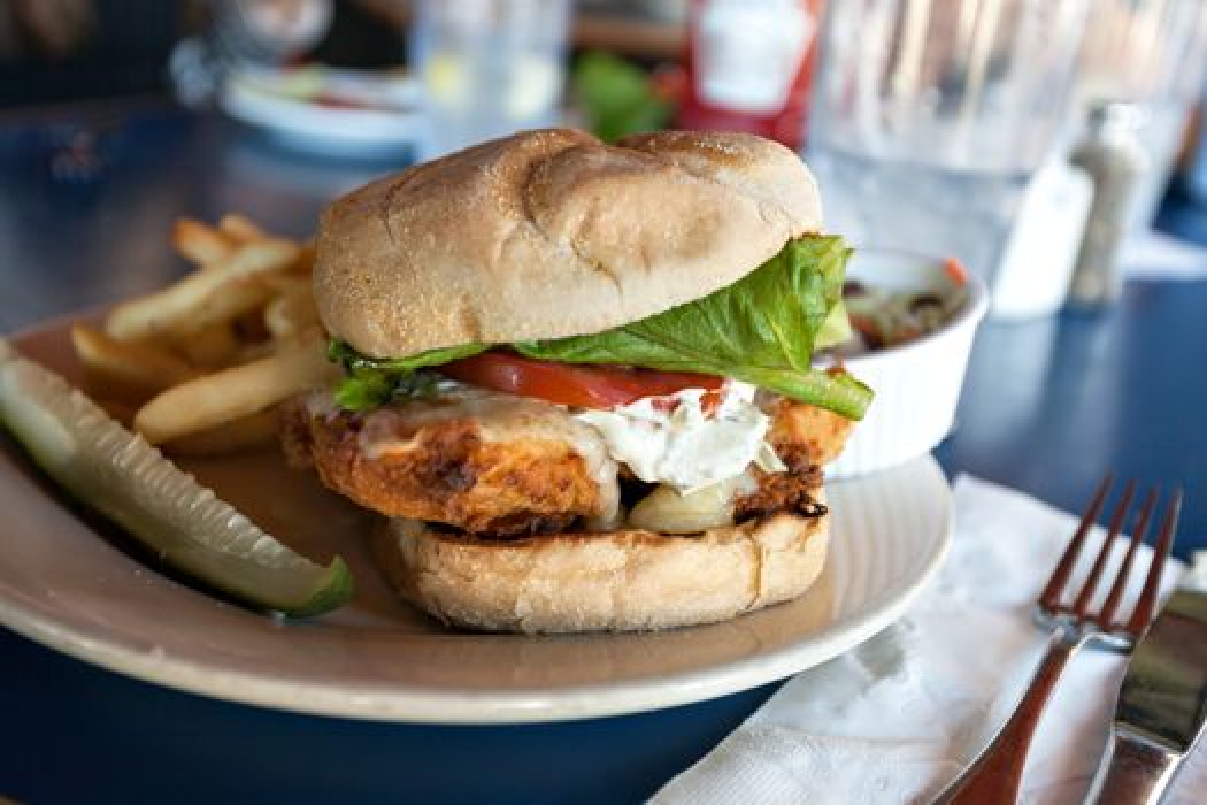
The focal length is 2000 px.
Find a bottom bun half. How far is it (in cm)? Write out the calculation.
Pixel: (605, 573)
Edge pixels: (389, 578), (821, 564)
Size in the image = sqrt((821 - 389)^2 + (578 - 564)^2) = 432 px
Real size: about 10.2 cm
Distance = focal length * real size / size in the image = 2000 * 10.2 / 432 = 47.2 cm
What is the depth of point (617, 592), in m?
0.47
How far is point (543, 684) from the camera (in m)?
0.44
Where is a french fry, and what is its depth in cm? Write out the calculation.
Pixel: (235, 392)
Edge pixels: (136, 428), (325, 357)
Size in the image = sqrt((325 - 136)^2 + (428 - 357)^2) = 202 px
Real size: about 5.4 cm
Distance = focal length * real size / size in the image = 2000 * 5.4 / 202 = 53.5 cm
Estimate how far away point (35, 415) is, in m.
0.52
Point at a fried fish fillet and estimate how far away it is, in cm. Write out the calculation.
Pixel: (513, 458)
Edge pixels: (293, 458), (835, 454)
Size in the image = sqrt((835 - 293)^2 + (458 - 454)^2) = 542 px
Real size: about 12.7 cm
Distance = focal length * real size / size in the image = 2000 * 12.7 / 542 = 46.9 cm
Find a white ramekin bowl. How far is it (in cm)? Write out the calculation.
Pixel: (911, 366)
Edge pixels: (886, 468), (934, 258)
Size in the image = sqrt((934 - 886)^2 + (468 - 258)^2) = 215 px
Real size: about 6.3 cm
Distance = focal length * real size / size in the image = 2000 * 6.3 / 215 = 58.6 cm
